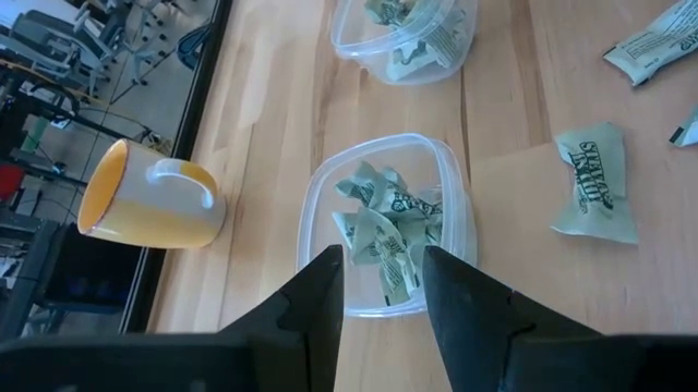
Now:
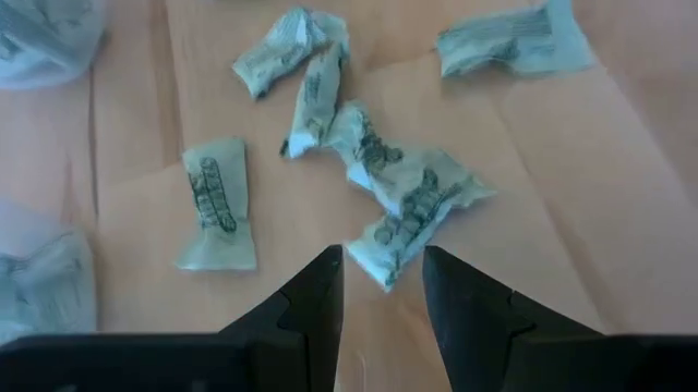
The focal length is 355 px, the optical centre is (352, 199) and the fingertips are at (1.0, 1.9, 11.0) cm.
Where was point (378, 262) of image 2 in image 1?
out of view
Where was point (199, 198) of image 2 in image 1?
[581, 176]
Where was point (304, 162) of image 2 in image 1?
[694, 151]
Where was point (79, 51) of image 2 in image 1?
[461, 54]
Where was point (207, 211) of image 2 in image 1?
[591, 188]
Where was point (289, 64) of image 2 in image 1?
[688, 50]
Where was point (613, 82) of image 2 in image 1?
out of view
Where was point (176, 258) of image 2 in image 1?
[553, 223]
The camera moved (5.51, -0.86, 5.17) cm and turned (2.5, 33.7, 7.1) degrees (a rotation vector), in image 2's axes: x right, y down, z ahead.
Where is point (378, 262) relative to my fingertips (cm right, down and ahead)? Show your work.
Match in image 1: out of view, so can't triangulate
Depth ≈ 12.0 cm
Right of the camera = (x - centre x) · depth / focal length = (378 - 352) · 12.0 / 355 = 0.9 cm
Down from the camera = (y - centre y) · depth / focal length = (262 - 199) · 12.0 / 355 = 2.1 cm
From the fingertips = (right, down, depth) - fingertips = (0.9, 2.1, 12.0) - (1.0, 1.9, 11.0) = (-0.1, 0.2, 1.0) cm
Is that point where the fingertips would close? maybe
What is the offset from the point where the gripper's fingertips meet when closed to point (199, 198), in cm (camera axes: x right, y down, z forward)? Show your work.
Match in image 1: (581, 176)
Lens distortion: small
Without the rotation = (581, 176) rotated by (-2.5, -33.7, -7.1) degrees = (344, 183)
Parallax in x = 344 - 199 = 145 px
Pixels from centre = 344 - 352 = -8 px
Depth = (focal length · move right - pixels from centre · move ahead) / parallax = (355 · 5.51 - (-8) · 5.17) / 145 = (1956.05 - (-41.36)) / 145 = 1997.41 / 145 = 13.8 cm
Right of the camera = (x - centre x) · depth / focal length = (199 - 352) · 13.8 / 355 = -5.9 cm
Down from the camera = (y - centre y) · depth / focal length = (198 - 199) · 13.8 / 355 = 0.0 cm
From the fingertips = (right, down, depth) - fingertips = (-5.9, 0.0, 13.8) - (1.0, 1.9, 11.0) = (-6.9, -1.9, 2.8) cm
Is that point where the fingertips would close? no
